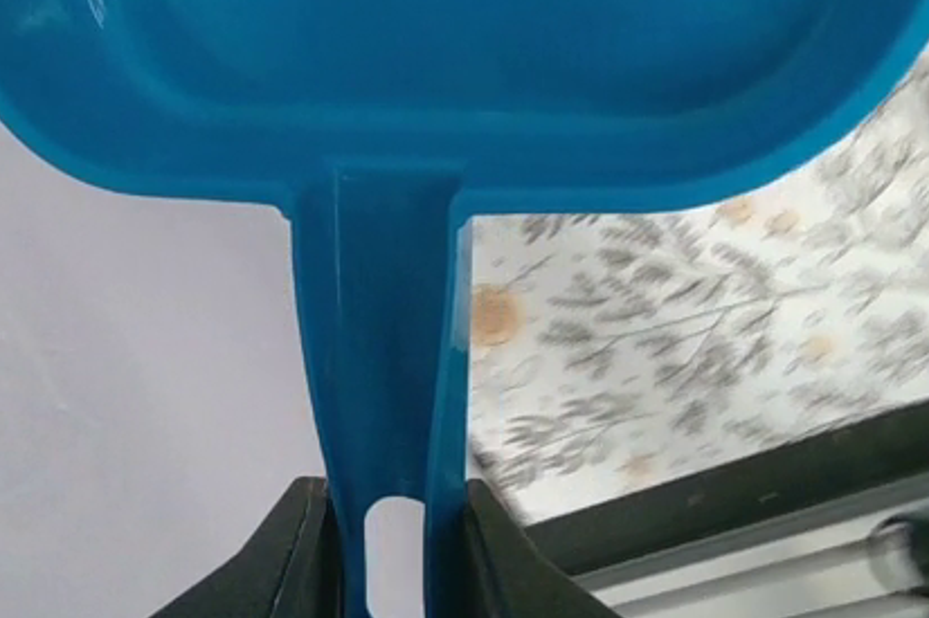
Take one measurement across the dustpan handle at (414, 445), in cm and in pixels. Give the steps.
Actual size ≈ 1.8 cm
Edges: (324, 454), (465, 440)
Size in pixels = √((465 - 324)² + (454 - 440)²) = 142 px
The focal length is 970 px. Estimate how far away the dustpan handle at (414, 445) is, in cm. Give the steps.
Distance = focal length × actual size / size in pixels = 970 × 1.8 / 142 = 12.3 cm
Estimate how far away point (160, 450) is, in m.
0.397
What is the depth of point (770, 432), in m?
0.415
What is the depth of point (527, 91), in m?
0.125
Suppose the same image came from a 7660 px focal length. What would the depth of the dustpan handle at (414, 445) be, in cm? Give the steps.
Distance = focal length × actual size / size in pixels = 7660 × 1.8 / 142 = 97.1 cm
